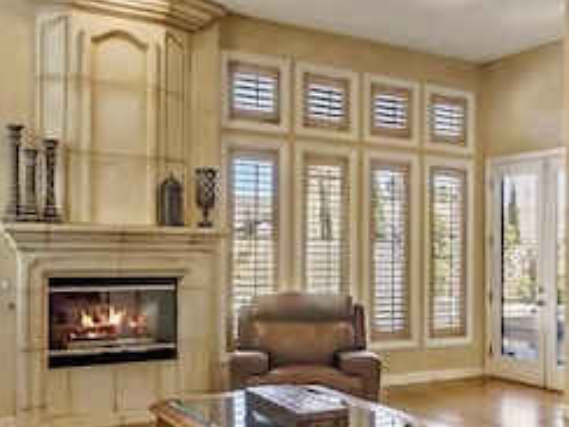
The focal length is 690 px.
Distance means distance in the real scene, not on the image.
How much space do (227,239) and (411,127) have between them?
2.35 meters

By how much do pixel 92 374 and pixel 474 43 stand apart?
15.5ft

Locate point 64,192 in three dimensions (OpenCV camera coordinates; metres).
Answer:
(-1.65, -0.14, 5.29)

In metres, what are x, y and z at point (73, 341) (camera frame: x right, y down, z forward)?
(-1.59, 0.98, 5.25)

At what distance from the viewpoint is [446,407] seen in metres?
5.68

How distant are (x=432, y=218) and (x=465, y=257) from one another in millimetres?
611

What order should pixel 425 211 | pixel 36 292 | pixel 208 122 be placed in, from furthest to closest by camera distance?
pixel 425 211, pixel 208 122, pixel 36 292

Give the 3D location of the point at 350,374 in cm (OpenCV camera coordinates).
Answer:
(49, 118, 492)

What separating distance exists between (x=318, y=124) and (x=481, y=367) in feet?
10.4

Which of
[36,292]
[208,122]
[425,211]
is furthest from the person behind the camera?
[425,211]

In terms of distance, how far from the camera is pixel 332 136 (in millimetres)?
6656

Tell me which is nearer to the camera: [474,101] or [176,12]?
[176,12]

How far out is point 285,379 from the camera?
15.6 feet

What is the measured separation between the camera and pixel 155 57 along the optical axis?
5.65m

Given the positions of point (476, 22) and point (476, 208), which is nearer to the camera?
point (476, 22)

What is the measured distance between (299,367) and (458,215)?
3132 millimetres

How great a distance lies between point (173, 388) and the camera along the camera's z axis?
18.0ft

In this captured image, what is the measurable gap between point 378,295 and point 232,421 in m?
3.83

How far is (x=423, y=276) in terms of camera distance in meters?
7.02

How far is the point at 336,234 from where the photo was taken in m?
6.64

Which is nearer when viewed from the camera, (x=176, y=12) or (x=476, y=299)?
(x=176, y=12)

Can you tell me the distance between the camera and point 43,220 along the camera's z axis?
16.7ft

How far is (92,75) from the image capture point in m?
5.43
